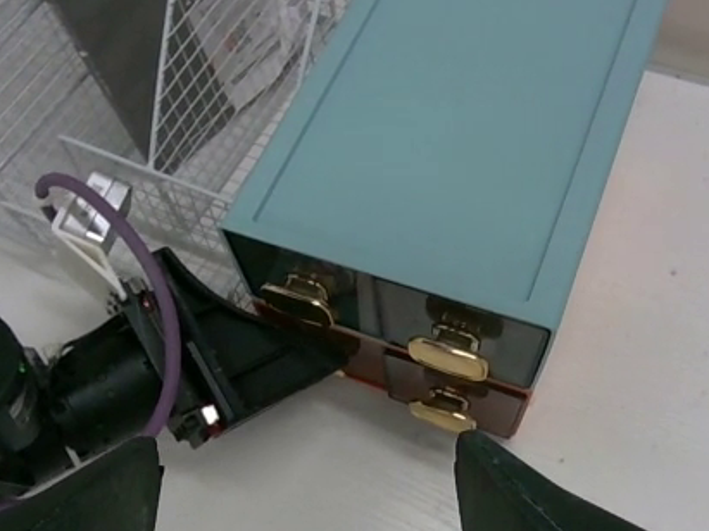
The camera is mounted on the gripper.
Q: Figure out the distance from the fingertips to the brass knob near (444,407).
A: Approximately 239mm.
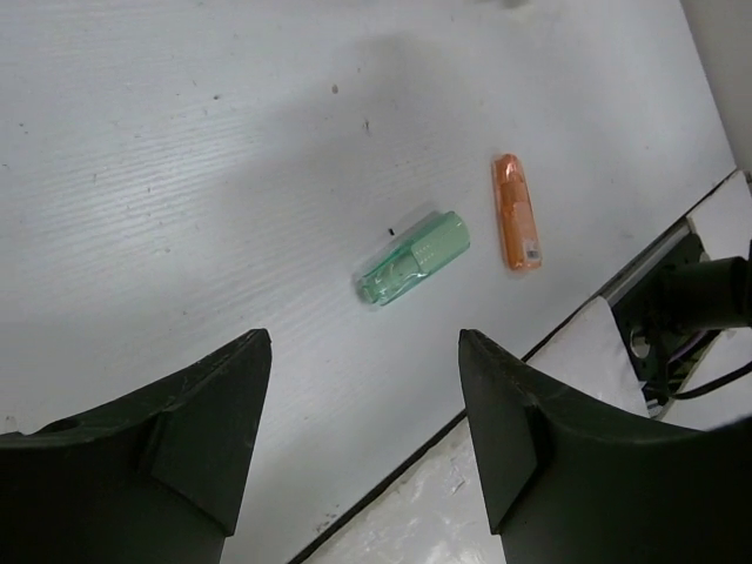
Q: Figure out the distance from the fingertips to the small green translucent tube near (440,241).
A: Approximately 142mm.
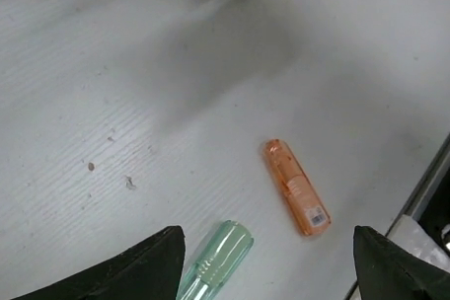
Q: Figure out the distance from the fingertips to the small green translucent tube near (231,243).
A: Approximately 131mm.
